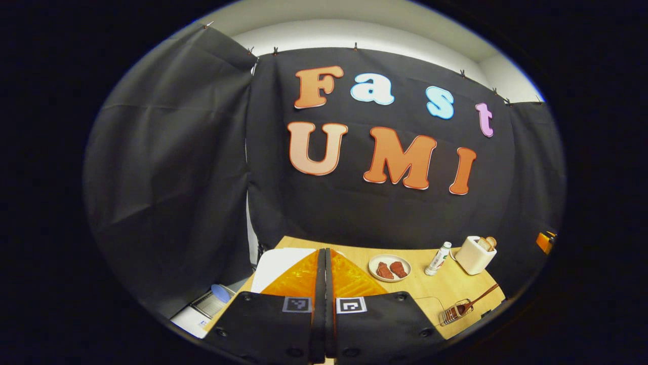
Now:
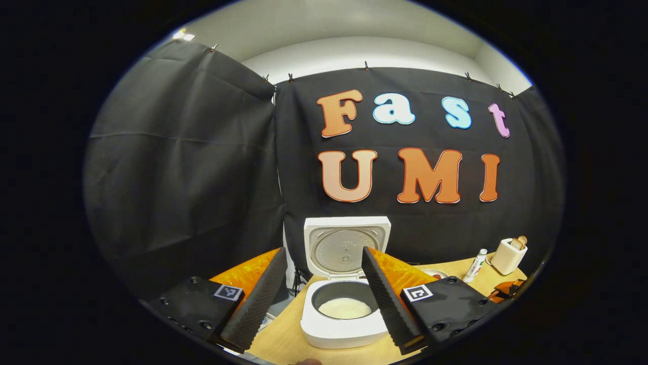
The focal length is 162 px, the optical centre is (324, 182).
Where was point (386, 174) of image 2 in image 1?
[354, 151]
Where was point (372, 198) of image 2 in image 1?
[338, 174]
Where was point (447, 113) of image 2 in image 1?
[429, 101]
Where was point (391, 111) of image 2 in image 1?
[370, 90]
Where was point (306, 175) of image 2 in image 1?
[274, 144]
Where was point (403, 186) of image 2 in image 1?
[371, 164]
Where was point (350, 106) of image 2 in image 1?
[328, 81]
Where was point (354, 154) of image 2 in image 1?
[324, 127]
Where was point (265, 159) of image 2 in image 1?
[234, 127]
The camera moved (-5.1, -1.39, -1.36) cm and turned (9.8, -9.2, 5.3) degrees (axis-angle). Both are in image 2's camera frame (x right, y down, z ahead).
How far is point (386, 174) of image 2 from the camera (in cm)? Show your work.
Match in image 1: (354, 151)
Lens distortion: small
With the camera's turn undone = (354, 151) rotated by (-9.8, 9.2, -5.3) degrees = (379, 174)
Parallax in x = 379 - 386 = -7 px, too small to triangulate
Depth by eye ≈ 75.9 cm
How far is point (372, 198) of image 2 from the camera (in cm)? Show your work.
Match in image 1: (338, 174)
Lens distortion: small
With the camera's turn undone = (338, 174) rotated by (-9.8, 9.2, -5.3) degrees = (365, 199)
Parallax in x = 365 - 372 = -7 px, too small to triangulate
Depth by eye ≈ 79.9 cm
